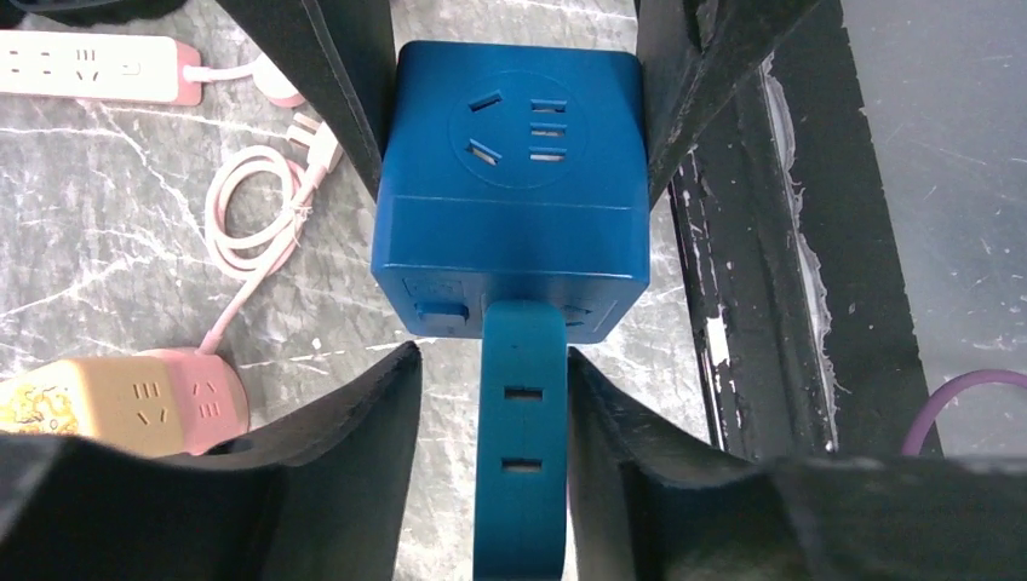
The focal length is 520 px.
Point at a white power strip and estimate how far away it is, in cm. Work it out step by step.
Pixel: (112, 67)
Endpoints: (99, 98), (102, 34)
Size in pixels = √((102 − 99)² + (98 − 34)²) = 64 px
True size ≈ 4.6 cm
Distance from the camera = focal length × true size / size in pixels = 520 × 4.6 / 64 = 37.4 cm
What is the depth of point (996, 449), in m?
0.297
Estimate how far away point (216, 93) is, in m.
0.396
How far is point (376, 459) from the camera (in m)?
0.098
